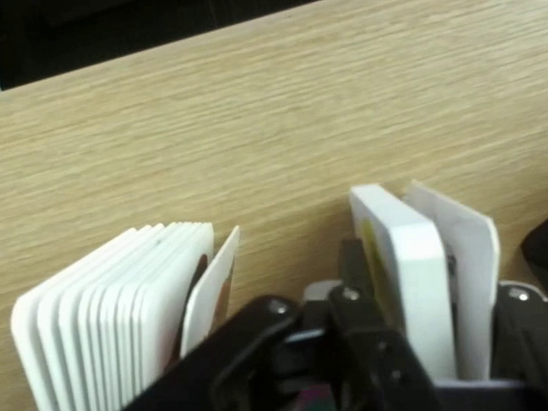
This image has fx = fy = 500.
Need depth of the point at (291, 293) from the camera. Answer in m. About 0.23 meters.
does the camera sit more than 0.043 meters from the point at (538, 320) Yes.
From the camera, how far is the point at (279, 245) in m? Depth: 0.23 meters.
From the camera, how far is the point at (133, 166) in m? Close to 0.22 meters.
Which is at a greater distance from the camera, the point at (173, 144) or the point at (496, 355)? the point at (173, 144)
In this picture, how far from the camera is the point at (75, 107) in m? Estimated at 0.22 meters.
